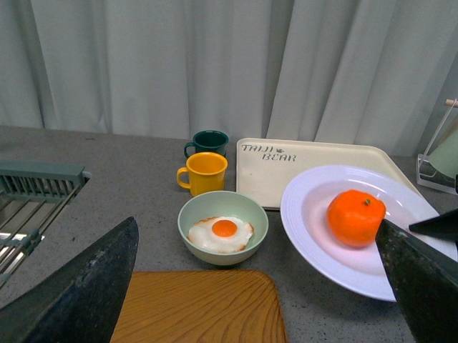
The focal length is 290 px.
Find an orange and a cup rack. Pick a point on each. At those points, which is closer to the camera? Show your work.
Orange: at (355, 214), depth ~ 36.7 cm
Cup rack: at (37, 189), depth ~ 62.9 cm
Comparison: 36.7 < 62.9
Closer: orange
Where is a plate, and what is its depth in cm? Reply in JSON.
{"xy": [317, 250], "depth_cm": 33.8}
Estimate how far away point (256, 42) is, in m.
0.605
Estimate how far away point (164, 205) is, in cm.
52.9
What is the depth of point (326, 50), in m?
0.615
